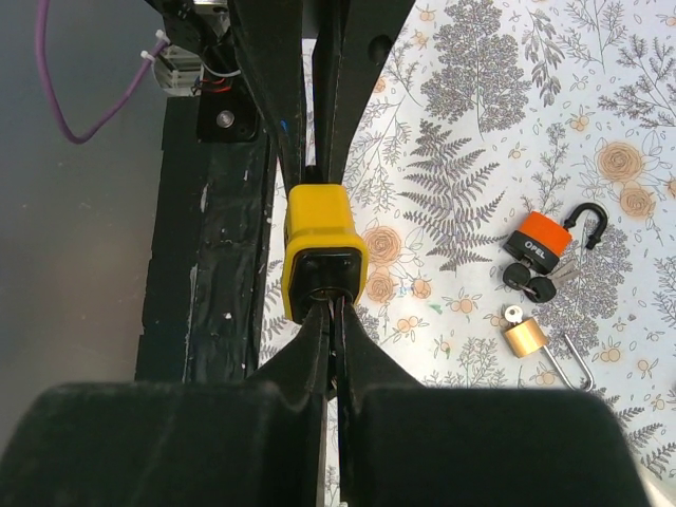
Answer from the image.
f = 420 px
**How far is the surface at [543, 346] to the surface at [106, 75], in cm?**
56.4 cm

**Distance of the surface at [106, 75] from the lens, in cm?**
49.4 cm

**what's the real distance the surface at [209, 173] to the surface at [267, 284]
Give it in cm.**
14.0 cm

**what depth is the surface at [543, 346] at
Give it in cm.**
36.5 cm

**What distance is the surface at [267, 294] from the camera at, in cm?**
41.7 cm

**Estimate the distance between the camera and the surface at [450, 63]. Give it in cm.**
42.7 cm

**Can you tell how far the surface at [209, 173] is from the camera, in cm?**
45.0 cm

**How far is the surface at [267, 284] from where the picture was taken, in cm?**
41.9 cm

